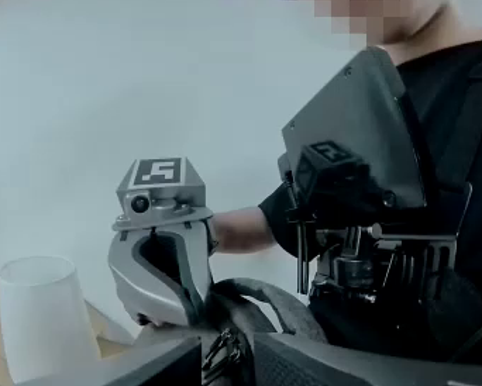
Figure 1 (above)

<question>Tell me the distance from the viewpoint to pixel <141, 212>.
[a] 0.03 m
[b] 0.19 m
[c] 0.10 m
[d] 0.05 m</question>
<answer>b</answer>
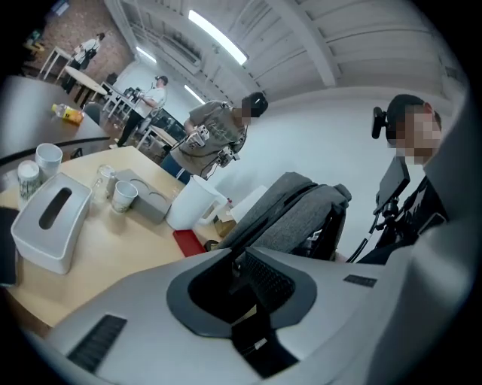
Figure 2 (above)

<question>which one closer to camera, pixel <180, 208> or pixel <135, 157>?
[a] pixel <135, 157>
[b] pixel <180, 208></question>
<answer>b</answer>
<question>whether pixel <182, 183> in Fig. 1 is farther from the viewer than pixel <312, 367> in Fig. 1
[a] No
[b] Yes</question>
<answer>b</answer>
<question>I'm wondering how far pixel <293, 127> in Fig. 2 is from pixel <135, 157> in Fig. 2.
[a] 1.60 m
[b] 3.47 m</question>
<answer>a</answer>
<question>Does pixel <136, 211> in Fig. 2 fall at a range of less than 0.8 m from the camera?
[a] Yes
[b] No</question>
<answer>a</answer>
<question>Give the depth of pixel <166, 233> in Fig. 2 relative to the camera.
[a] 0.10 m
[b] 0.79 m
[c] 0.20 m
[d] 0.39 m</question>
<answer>d</answer>
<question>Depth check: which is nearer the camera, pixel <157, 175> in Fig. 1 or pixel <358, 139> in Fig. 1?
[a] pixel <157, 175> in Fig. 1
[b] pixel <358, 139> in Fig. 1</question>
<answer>b</answer>
